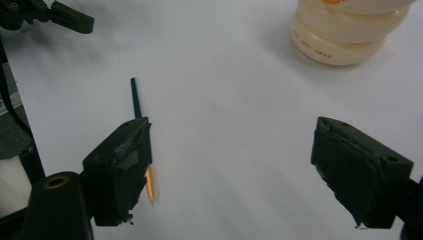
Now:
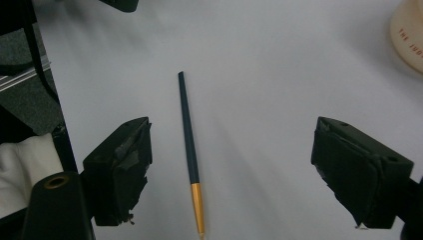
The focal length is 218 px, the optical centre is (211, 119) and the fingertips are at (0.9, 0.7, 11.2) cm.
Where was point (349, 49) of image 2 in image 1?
[264, 49]
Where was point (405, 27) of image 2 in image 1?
[296, 29]
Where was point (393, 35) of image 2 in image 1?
[291, 34]
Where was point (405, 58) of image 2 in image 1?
[303, 51]
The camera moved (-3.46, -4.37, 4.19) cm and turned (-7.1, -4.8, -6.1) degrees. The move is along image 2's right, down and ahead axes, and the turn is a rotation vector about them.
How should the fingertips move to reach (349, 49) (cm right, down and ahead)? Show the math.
Match in image 1: (264, 49)
Lens distortion: small
Corrected for the turn = (264, 49) rotated by (7.1, 4.8, 6.1) degrees = (296, 23)
Shift in x = 296 - 349 = -53 px
Pixels from centre = 296 - 211 = 85 px
Depth = (focal length * move right - pixels from centre * move ahead) / shift = (218 * (-3.46) - 85 * 4.19) / (-53) = (-754.28 - 356.15) / (-53) = -1110.43 / (-53) = 21.0 cm
Right of the camera ~ 13.6 cm
Down from the camera ~ -6.8 cm
Offset = (right, down, depth) - fingertips = (13.6, -6.8, 21.0) - (0.9, 0.7, 11.2) = (12.7, -7.5, 9.8) cm
If I closed now, would that point be between the fingertips? no
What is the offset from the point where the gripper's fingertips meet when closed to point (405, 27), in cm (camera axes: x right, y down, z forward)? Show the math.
Match in image 1: (296, 29)
Lens distortion: small
Corrected for the turn = (296, 29) rotated by (7.1, 4.8, 6.1) degrees = (336, 3)
Shift in x = 336 - 405 = -69 px
Pixels from centre = 336 - 211 = 125 px
Depth = (focal length * move right - pixels from centre * move ahead) / shift = (218 * (-3.46) - 125 * 4.19) / (-69) = (-754.28 - 523.75) / (-69) = -1278.03 / (-69) = 18.5 cm
Right of the camera ~ 16.6 cm
Down from the camera ~ -7.9 cm
Offset = (right, down, depth) - fingertips = (16.6, -7.9, 18.5) - (0.9, 0.7, 11.2) = (15.7, -8.6, 7.3) cm
If I closed now, would that point be between the fingertips? no
